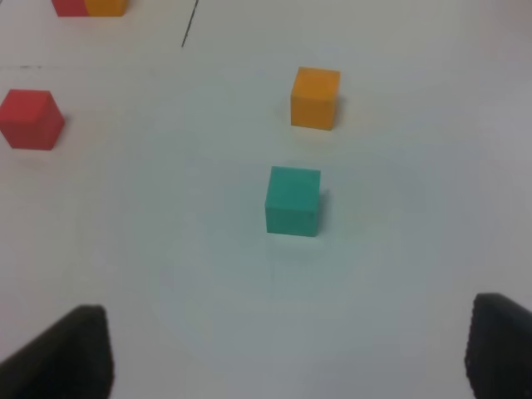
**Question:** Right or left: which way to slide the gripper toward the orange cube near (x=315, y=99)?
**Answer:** right

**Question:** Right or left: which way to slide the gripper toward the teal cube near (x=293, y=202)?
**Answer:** right

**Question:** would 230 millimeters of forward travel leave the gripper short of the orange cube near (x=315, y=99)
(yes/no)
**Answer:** yes

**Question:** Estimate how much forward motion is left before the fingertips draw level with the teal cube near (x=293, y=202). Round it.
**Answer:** 26 centimeters

